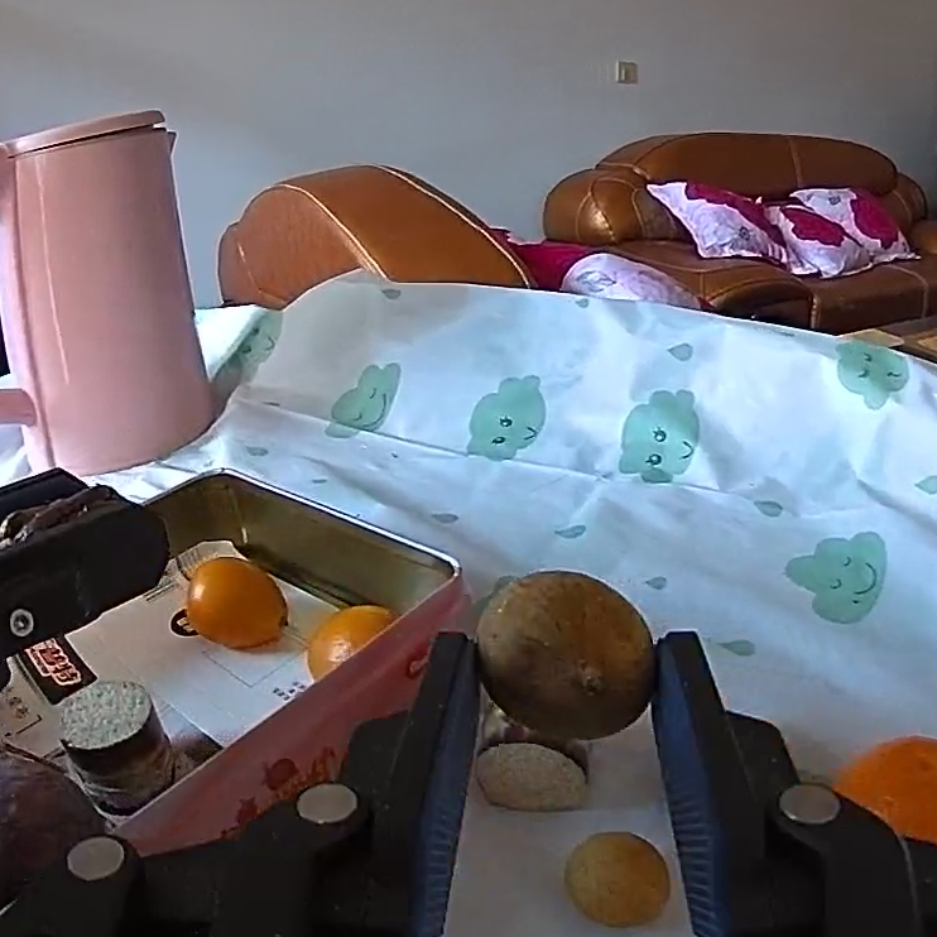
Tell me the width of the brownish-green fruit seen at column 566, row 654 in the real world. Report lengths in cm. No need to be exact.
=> About 3 cm
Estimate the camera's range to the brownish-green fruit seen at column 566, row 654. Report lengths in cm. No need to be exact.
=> About 11 cm
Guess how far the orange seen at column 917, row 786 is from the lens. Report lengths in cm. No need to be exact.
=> About 18 cm
